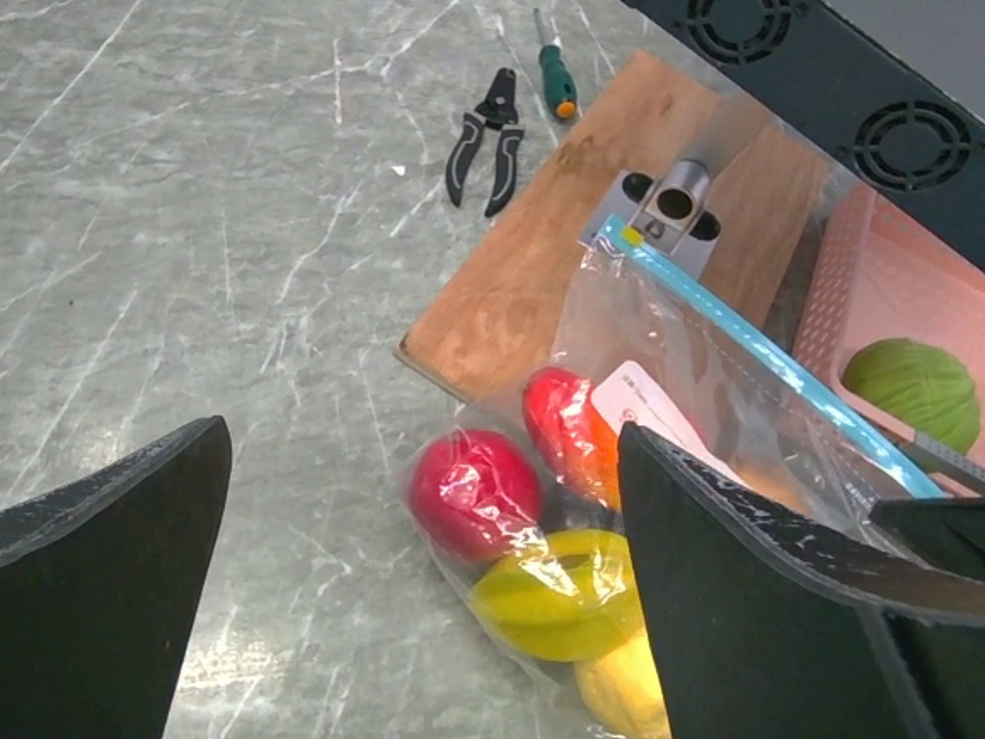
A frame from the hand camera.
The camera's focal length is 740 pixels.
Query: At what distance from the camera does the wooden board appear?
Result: 52.2 cm
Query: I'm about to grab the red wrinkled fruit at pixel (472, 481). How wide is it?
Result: 6.7 cm
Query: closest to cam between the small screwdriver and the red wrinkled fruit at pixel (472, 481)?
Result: The red wrinkled fruit
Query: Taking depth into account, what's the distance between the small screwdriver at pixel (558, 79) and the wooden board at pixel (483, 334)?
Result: 28.5 cm
